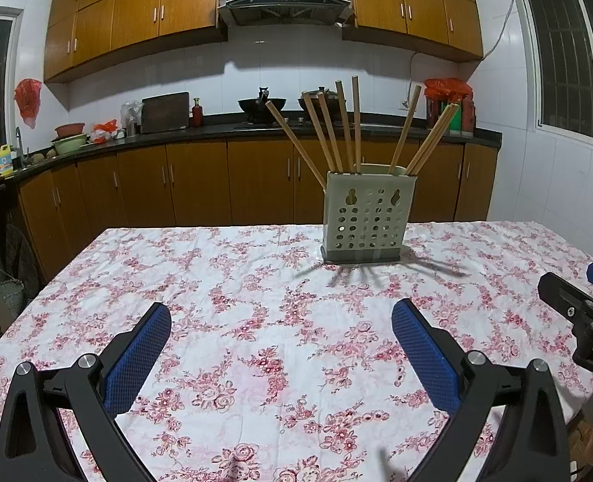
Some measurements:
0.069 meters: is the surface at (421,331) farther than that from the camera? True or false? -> True
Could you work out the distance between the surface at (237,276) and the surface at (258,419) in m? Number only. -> 0.225
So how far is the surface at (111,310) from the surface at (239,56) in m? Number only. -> 2.025
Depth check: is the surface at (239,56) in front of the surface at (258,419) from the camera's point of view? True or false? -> False
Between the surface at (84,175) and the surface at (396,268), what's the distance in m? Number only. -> 1.964
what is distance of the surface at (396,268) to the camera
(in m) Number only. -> 0.400
